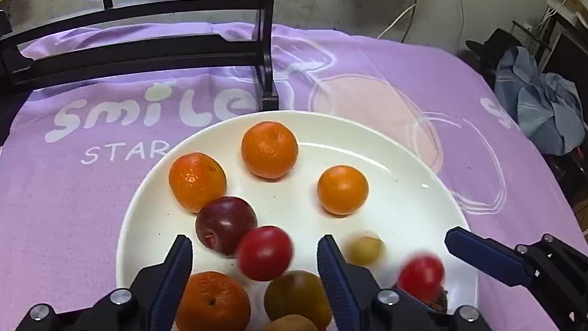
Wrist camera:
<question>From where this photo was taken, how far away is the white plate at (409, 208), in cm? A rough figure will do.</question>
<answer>22 cm.</answer>
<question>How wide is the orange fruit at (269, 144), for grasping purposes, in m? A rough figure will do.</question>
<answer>0.04 m.</answer>
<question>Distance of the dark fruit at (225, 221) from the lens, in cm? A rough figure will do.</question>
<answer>17 cm.</answer>
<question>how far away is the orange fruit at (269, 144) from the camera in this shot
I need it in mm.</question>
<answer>218 mm.</answer>
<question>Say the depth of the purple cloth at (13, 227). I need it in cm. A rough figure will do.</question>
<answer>19 cm.</answer>
